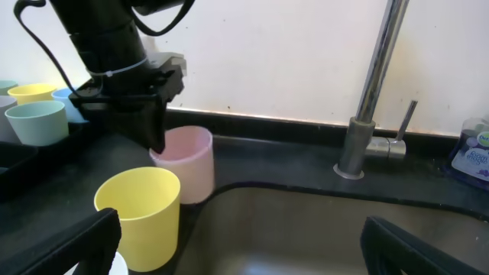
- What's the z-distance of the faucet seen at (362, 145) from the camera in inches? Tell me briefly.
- Around 14.8 inches.
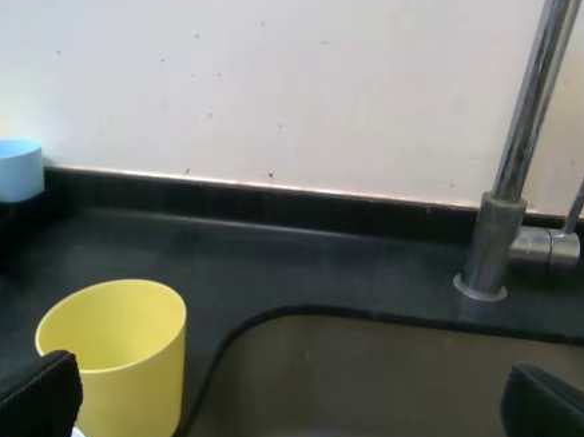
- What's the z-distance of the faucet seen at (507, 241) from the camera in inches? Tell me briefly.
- Around 14.8 inches.
